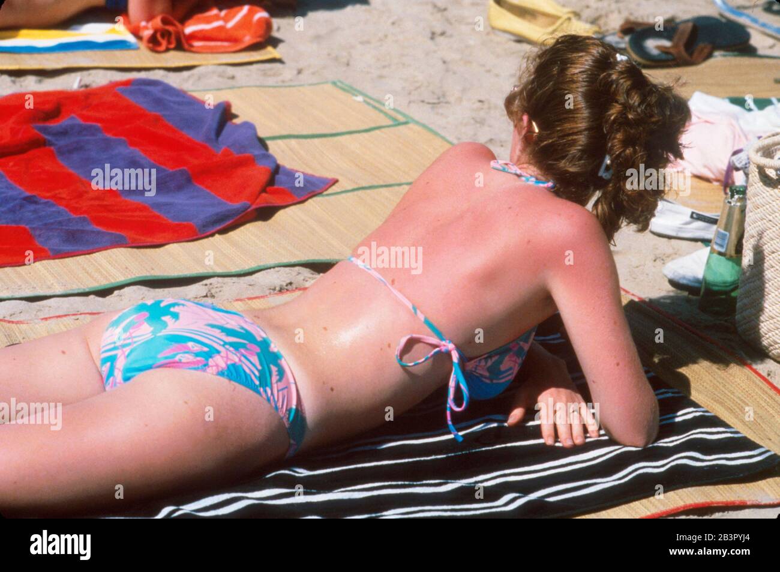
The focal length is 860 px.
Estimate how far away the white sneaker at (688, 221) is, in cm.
362.1
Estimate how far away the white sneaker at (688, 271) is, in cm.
330.1
